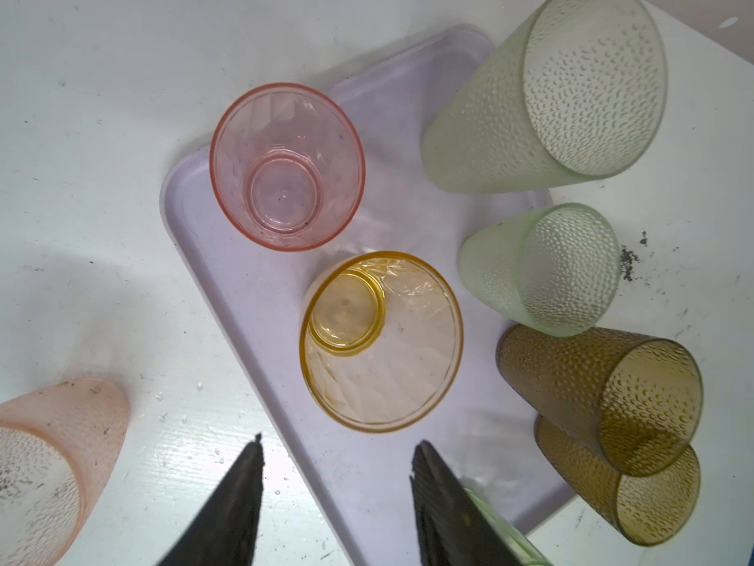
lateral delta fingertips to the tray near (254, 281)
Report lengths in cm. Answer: 5.6 centimeters left
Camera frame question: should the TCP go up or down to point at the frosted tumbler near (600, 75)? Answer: up
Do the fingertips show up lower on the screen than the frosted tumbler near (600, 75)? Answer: yes
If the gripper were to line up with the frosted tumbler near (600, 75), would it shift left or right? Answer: right
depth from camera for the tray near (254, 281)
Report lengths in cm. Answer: 22.7 centimeters
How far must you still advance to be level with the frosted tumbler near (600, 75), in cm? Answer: 12.8 centimeters
